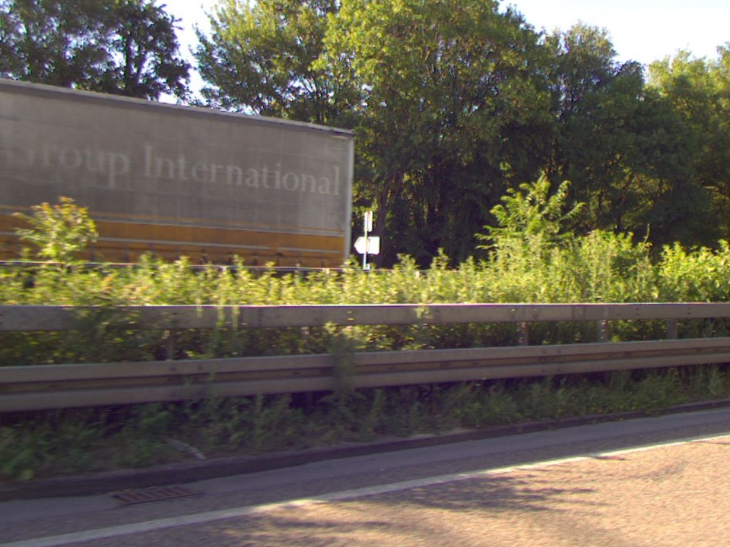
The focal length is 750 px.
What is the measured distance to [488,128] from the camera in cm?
3417

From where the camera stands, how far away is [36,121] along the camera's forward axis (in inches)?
490

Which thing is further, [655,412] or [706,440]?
[655,412]

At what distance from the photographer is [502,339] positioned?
27.7 feet

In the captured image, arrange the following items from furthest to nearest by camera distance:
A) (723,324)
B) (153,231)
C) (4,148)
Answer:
(153,231) > (4,148) > (723,324)

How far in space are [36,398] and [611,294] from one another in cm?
711

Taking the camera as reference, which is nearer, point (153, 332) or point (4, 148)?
point (153, 332)

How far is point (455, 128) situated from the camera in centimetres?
3549

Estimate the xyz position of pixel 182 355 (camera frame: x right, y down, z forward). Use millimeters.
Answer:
(-1577, 674, 6387)

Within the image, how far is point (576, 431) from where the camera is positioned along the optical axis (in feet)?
23.7

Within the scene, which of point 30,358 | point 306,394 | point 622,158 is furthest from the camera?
point 622,158

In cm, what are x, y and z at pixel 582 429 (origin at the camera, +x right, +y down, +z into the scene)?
(211, 146, 736)

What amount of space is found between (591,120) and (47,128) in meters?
31.8

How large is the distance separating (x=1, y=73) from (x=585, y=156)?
103ft

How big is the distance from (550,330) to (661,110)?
3291cm

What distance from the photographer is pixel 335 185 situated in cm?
1572

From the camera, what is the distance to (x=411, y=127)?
34.2 metres

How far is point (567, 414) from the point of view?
7.76 meters

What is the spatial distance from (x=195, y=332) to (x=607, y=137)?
115ft

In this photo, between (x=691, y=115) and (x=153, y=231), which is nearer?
(x=153, y=231)

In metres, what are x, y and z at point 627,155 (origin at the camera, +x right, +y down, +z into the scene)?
(13.12, -5.70, 38.02)

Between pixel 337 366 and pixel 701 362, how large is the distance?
6103mm

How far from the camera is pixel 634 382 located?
8702 millimetres
